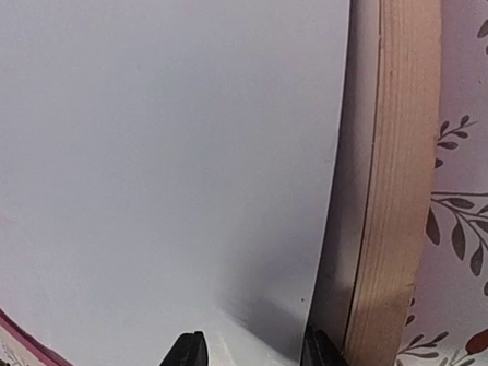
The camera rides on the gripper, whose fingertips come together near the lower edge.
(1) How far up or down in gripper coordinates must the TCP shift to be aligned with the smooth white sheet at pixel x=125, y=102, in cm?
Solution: 4.7 cm up
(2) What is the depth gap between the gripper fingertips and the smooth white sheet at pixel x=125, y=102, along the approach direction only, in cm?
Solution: 7.4 cm
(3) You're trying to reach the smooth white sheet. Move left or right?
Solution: left
